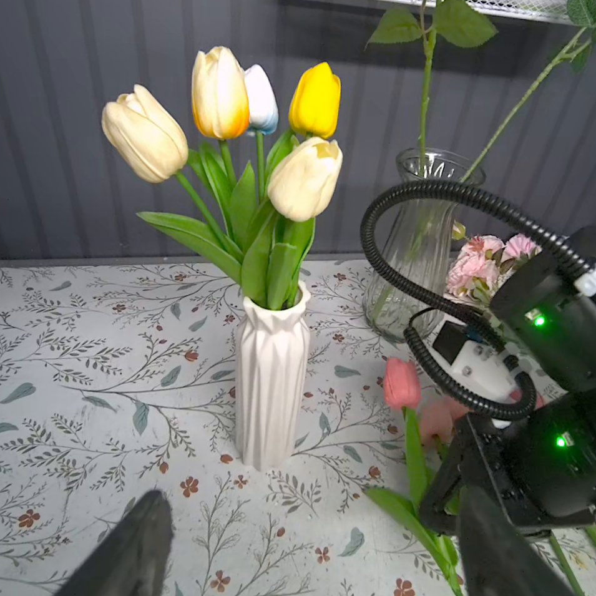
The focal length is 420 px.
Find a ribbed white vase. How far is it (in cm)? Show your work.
Pixel: (274, 332)
Edges: (237, 375), (305, 376)
Apparent size = sqrt((305 - 237)^2 + (376 - 375)^2) = 68 px
Physical size ≈ 5.4 cm
Depth = focal length * physical size / apparent size = 420 * 5.4 / 68 = 33.4 cm
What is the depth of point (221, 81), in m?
0.225
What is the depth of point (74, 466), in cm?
38.1
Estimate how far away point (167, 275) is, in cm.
60.5
